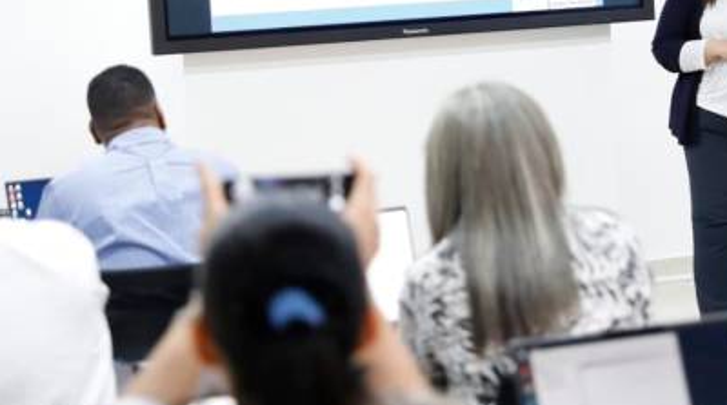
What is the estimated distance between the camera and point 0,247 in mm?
2810

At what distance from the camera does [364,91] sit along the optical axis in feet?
21.4

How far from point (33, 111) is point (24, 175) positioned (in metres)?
0.25

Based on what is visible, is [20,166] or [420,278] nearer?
[420,278]

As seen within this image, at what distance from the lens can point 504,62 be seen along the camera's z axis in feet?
21.7

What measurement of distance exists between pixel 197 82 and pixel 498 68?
1.21 meters

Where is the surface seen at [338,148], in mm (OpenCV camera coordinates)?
(-96, -215, 6529)

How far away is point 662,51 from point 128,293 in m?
2.77

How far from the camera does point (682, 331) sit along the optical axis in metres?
2.19

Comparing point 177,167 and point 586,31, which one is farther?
point 586,31

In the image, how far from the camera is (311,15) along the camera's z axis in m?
6.36

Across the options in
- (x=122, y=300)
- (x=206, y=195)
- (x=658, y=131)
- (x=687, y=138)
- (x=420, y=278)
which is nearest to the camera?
(x=206, y=195)

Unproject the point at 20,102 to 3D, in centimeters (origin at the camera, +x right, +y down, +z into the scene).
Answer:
(-132, -39, 645)

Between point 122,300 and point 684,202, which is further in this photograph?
point 684,202

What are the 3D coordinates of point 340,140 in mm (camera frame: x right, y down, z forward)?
(-89, -244, 6532)

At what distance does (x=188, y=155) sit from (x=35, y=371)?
53.7 inches

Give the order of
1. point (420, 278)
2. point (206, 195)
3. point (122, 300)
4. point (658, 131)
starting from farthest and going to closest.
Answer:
point (658, 131)
point (122, 300)
point (420, 278)
point (206, 195)

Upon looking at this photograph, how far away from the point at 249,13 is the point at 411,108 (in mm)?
759

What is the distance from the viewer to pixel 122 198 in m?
3.94

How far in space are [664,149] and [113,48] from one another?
2.51 metres

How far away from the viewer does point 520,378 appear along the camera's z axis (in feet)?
6.98

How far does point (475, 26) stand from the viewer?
648 centimetres

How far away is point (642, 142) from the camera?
7.36 metres
